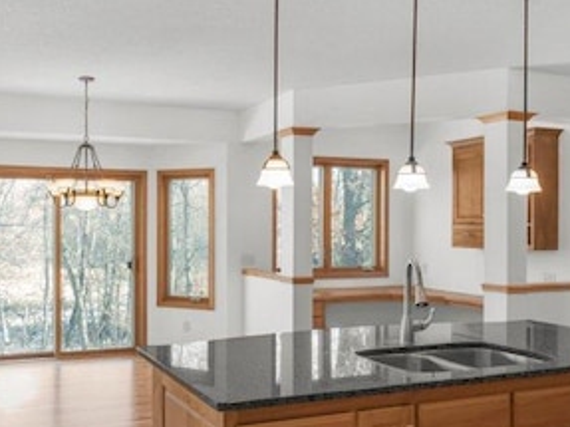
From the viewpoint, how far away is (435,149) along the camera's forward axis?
286 inches

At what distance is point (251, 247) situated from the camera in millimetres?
6778

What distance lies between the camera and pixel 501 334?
3.46 metres

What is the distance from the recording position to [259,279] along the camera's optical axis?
6.35 metres

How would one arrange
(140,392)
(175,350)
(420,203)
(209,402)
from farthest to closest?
(420,203)
(140,392)
(175,350)
(209,402)

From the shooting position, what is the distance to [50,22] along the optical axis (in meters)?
3.55

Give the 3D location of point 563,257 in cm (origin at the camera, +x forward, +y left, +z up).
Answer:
(610, -233, -39)

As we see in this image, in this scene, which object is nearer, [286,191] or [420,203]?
[286,191]

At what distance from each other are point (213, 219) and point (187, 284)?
31.7 inches

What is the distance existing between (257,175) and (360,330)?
3609 mm

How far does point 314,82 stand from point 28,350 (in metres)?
4.06

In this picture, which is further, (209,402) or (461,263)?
(461,263)

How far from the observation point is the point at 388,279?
24.3 ft

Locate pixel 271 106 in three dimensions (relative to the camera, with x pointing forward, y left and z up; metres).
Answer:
(5.95, 0.16, 0.99)

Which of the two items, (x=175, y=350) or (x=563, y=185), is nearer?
(x=175, y=350)

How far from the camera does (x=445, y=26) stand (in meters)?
4.10

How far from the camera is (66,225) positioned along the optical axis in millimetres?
6514

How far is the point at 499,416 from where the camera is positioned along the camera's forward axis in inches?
103

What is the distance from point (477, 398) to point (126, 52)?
3.07 metres

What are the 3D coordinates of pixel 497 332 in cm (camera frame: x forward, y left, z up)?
(352, -105, -62)

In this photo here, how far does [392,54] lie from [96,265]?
3.83 metres

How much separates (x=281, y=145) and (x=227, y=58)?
143 cm

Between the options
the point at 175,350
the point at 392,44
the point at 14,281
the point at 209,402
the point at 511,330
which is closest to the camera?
the point at 209,402
